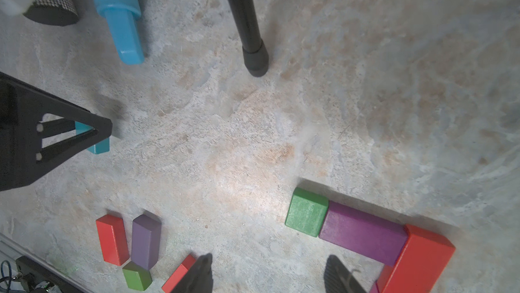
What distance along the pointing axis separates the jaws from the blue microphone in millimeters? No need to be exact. The forward distance from the fingertips along the gripper's pointing direction to the blue microphone is 128 mm.
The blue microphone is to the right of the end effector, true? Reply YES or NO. NO
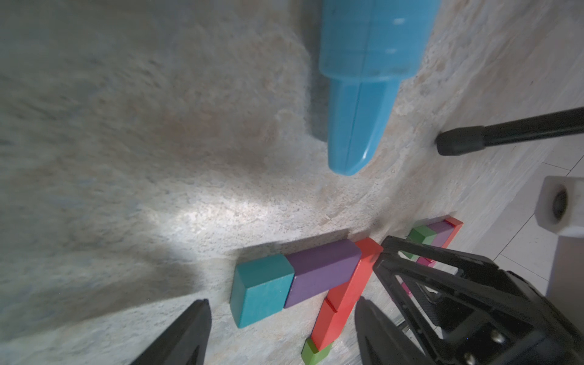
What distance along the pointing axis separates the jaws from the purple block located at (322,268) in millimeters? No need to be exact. The forward distance from the fingertips along the gripper's pointing direction to the purple block located at (322,268) is 26 mm.
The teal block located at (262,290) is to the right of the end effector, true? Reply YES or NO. NO
